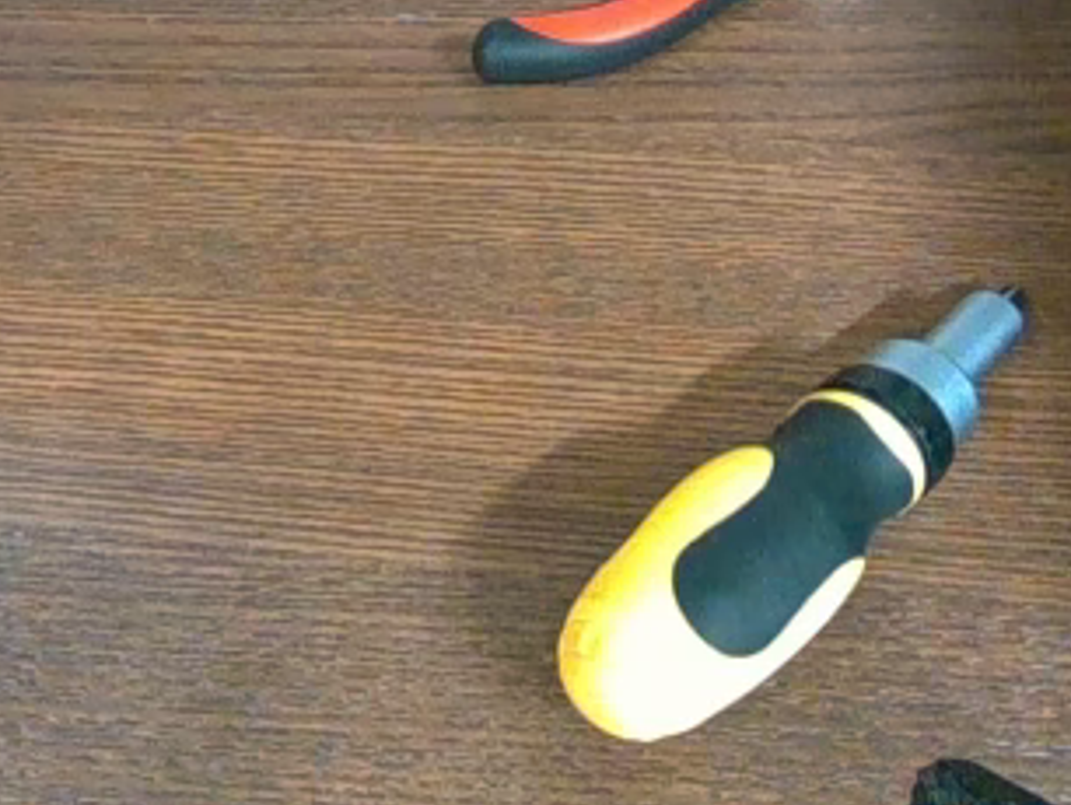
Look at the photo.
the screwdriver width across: 1.0 inches
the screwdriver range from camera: 6.4 inches
